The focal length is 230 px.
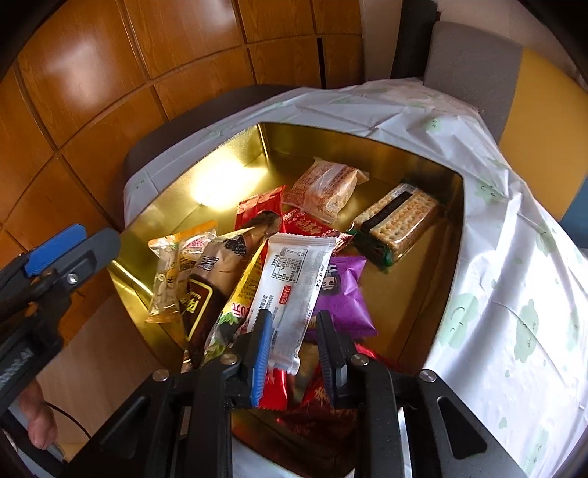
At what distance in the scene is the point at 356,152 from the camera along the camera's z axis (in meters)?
0.237

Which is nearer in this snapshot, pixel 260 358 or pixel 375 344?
pixel 260 358

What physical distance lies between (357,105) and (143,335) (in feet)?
1.620

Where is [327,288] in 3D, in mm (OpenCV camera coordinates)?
(22, 20, 142)

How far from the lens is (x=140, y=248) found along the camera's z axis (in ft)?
0.708

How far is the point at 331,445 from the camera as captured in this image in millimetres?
105

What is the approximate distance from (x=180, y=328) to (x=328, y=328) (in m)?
0.145

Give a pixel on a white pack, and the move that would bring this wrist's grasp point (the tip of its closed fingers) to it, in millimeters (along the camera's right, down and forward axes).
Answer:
[294,291], offset (0, -16, 9)

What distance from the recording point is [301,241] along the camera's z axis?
5.95 inches

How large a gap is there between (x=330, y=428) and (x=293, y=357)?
0.053 metres

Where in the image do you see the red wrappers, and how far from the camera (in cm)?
[312,397], 11.6 cm

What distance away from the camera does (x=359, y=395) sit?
6.2 centimetres

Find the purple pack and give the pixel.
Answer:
(344, 294)

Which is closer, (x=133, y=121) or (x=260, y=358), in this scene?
(x=260, y=358)

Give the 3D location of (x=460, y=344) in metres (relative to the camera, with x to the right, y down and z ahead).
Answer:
(0.137, 0.072, 0.136)

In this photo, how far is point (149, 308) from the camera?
6.57 inches

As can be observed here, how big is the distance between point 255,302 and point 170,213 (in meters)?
0.175

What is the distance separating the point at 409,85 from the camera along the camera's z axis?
1.723 ft

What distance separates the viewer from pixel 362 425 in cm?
4.7

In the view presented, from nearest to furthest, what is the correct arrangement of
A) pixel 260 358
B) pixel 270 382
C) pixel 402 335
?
pixel 260 358 < pixel 270 382 < pixel 402 335
